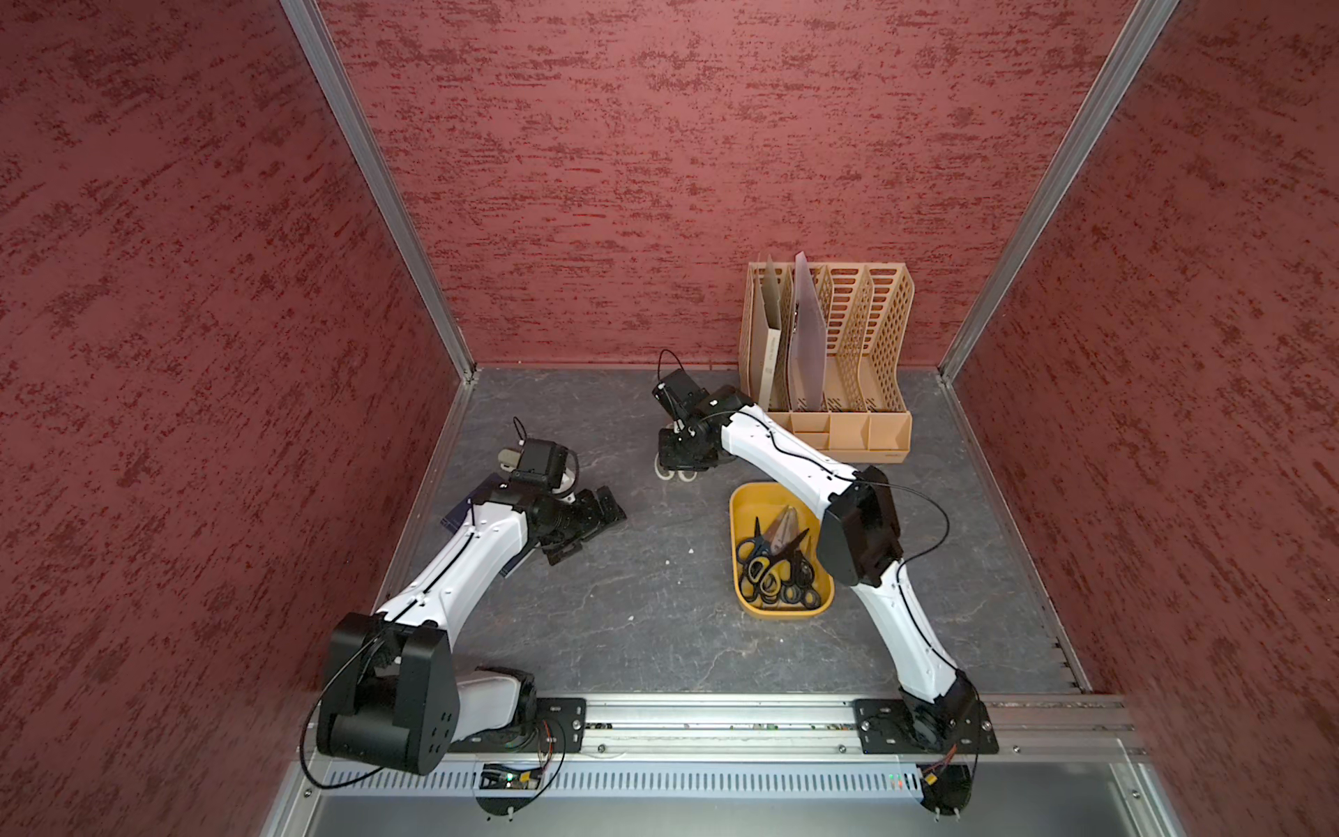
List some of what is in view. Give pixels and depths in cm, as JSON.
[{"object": "translucent purple document folder", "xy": [808, 383], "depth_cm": 119.0}, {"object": "aluminium base rail", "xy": [644, 724], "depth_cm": 77.2}]
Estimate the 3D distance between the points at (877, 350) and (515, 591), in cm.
93.6
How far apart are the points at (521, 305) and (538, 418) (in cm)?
25.6
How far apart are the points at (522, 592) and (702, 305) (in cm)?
69.0
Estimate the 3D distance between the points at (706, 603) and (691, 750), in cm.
21.5
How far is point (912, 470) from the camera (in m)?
1.06
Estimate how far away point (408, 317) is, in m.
1.02
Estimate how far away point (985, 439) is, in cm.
114.2
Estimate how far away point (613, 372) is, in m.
1.25
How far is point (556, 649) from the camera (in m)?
0.83
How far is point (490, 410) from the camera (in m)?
1.16
